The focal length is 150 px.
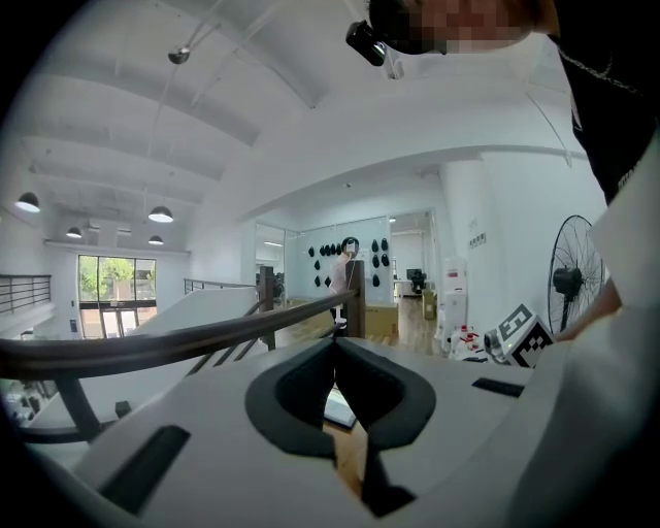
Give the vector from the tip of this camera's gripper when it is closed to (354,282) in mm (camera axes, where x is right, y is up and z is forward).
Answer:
(194, -114, 1250)

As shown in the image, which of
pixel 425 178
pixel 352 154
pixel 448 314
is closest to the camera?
pixel 352 154

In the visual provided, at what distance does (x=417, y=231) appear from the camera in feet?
17.897

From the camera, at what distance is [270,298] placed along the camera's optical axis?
6.918 ft

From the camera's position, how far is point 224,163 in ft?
8.877

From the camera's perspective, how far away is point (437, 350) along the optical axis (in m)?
1.832

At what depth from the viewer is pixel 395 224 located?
17.128 ft

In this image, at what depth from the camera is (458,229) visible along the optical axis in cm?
192.3

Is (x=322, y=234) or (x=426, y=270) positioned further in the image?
(x=426, y=270)

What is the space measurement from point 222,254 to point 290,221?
183.4 cm

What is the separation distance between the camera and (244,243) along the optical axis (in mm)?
2859

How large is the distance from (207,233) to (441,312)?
217.57 inches

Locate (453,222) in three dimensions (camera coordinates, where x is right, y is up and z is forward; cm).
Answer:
(200.9, 67.8, 214.4)

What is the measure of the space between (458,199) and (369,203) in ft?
5.992

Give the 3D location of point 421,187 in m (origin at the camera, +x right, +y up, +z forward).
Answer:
(1.804, 1.531, 2.694)

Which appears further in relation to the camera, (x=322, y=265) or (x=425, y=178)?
(x=322, y=265)

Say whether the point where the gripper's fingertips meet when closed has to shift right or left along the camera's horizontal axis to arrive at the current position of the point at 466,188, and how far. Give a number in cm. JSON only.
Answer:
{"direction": "right", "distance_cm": 153.3}

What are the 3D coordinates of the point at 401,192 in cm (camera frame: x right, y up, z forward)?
(145.2, 146.9, 289.9)

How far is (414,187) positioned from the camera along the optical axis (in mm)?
2770

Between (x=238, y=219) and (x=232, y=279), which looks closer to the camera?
(x=238, y=219)

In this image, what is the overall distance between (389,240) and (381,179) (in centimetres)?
136.8

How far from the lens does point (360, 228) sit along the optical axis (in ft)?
10.903

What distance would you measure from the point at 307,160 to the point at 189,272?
575.3cm

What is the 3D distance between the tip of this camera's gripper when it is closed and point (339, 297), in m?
0.935

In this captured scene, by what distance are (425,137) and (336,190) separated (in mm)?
2818

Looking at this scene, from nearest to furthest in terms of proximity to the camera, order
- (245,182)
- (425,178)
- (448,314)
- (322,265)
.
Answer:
1. (448,314)
2. (245,182)
3. (425,178)
4. (322,265)

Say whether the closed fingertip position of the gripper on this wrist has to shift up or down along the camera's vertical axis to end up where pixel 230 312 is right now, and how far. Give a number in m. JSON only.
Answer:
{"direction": "down", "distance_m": 0.566}
